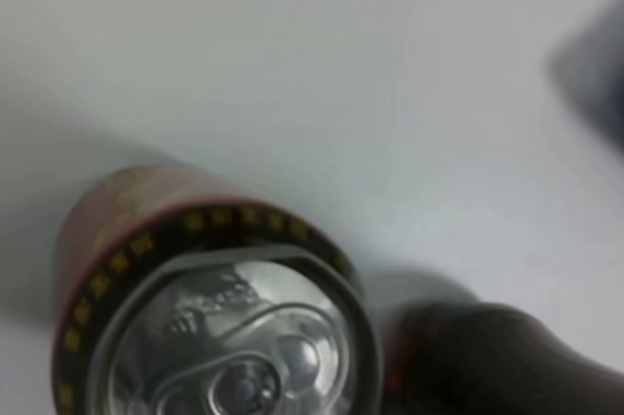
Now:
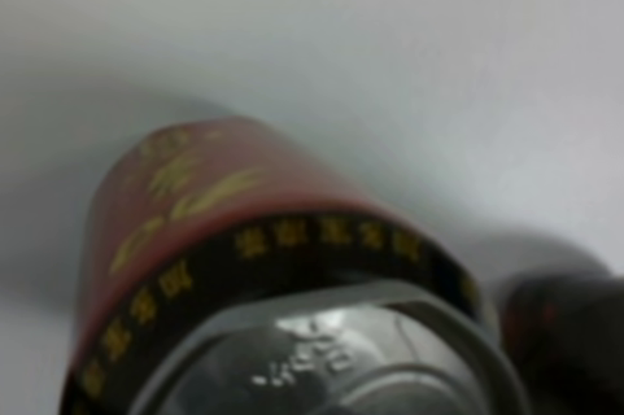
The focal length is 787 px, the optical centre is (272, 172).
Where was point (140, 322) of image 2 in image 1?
[117, 271]
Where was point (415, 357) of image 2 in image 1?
[302, 298]
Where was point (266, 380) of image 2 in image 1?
[202, 310]
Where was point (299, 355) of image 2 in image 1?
[224, 292]
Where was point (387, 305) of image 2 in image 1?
[284, 261]
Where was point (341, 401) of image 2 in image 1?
[251, 324]
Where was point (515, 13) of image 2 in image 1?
[402, 92]
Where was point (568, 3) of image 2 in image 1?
[443, 86]
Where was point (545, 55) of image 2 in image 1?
[426, 125]
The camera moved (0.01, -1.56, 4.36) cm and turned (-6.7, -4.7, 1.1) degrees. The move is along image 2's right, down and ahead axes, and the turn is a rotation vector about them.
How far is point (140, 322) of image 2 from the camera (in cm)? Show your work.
Same point in image 1: (117, 271)
Lens distortion: small
Corrected for the turn = (117, 271) rotated by (6.7, 4.7, -1.1) degrees = (185, 180)
Shift in y = 180 − 322 = -142 px
Pixels from centre = 180 − 172 = 8 px
Depth = (focal length × move down − pixels from centre × move ahead) / shift = (787 × (-1.56) − 8 × 4.36) / (-142) = (-1227.72 − 34.88) / (-142) = -1262.6 / (-142) = 8.9 cm
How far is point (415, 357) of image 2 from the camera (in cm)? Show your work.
Same point in image 1: (302, 298)
Lens distortion: small
Corrected for the turn = (302, 298) rotated by (6.7, 4.7, -1.1) degrees = (368, 204)
Shift in y = 204 − 357 = -153 px
Pixels from centre = 204 − 172 = 32 px
Depth = (focal length × move down − pixels from centre × move ahead) / shift = (787 × (-1.56) − 32 × 4.36) / (-153) = (-1227.72 − 139.52) / (-153) = -1367.24 / (-153) = 8.9 cm
